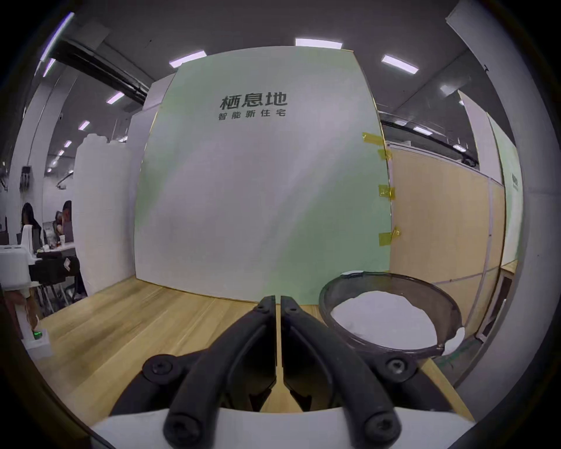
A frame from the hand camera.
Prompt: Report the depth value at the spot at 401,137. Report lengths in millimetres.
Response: 4014 millimetres

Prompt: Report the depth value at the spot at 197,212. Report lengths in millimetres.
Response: 594 millimetres

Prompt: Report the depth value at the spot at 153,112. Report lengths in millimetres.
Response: 726 millimetres

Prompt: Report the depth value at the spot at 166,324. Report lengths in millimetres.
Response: 372 millimetres

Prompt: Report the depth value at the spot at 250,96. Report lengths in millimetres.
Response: 606 millimetres

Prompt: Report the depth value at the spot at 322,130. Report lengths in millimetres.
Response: 587 millimetres

